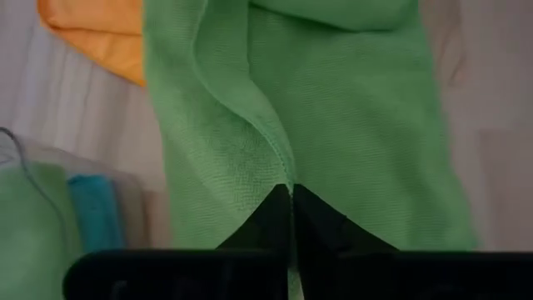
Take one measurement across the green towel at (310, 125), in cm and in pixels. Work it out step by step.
Physical span: about 19.8 cm
Edges: (160, 125), (442, 125)
Span in the image = 442 - 160 = 282 px
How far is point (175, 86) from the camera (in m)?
0.17
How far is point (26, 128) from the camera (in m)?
0.28
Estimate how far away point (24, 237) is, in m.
0.15
